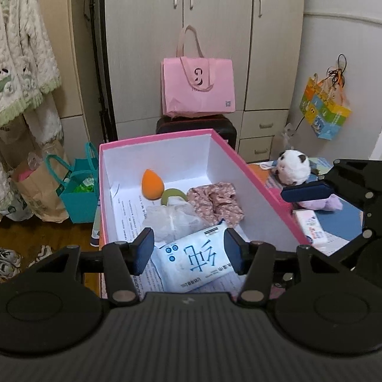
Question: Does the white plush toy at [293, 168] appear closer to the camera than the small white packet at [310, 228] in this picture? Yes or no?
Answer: no

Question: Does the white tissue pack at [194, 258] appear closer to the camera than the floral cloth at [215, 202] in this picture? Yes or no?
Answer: yes

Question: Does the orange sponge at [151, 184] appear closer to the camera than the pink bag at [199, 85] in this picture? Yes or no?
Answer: yes

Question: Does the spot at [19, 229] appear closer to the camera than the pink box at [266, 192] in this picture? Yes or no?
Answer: no

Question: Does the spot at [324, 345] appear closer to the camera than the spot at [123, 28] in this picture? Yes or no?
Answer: yes

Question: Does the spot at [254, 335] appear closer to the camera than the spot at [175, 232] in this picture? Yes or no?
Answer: yes

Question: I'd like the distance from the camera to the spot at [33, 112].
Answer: 803 mm

